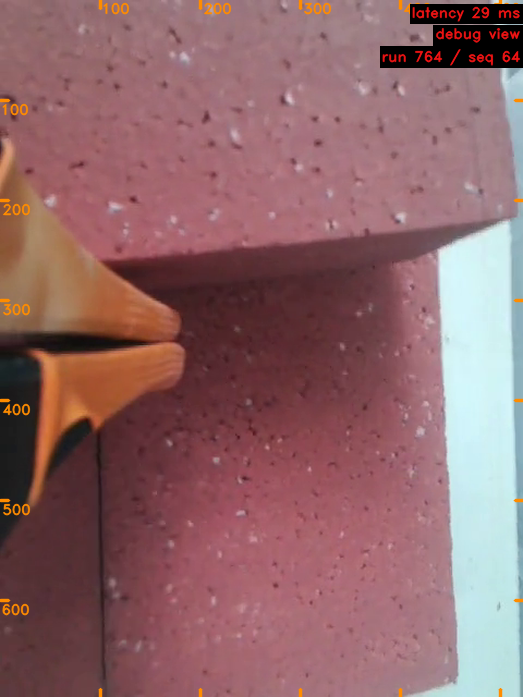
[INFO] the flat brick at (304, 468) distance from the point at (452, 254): 14.0 cm
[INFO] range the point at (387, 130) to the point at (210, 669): 15.0 cm
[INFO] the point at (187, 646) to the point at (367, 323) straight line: 11.0 cm
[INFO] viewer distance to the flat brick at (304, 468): 16.7 cm
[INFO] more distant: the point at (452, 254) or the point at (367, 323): the point at (452, 254)
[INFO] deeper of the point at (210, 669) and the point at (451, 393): the point at (451, 393)
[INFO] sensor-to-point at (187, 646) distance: 15.4 cm
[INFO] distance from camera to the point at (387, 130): 11.5 cm
